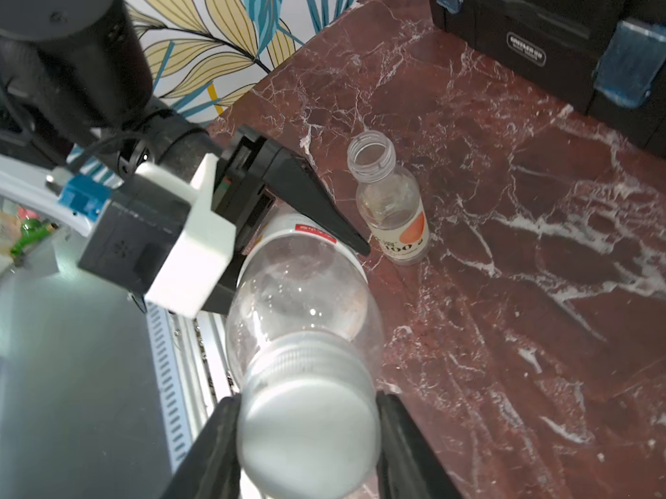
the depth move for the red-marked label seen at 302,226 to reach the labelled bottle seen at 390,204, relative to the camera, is farther
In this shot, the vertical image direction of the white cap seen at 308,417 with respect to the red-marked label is down.
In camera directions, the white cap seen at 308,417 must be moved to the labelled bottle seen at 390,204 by 8 cm to the right, 6 cm up and 23 cm forward.
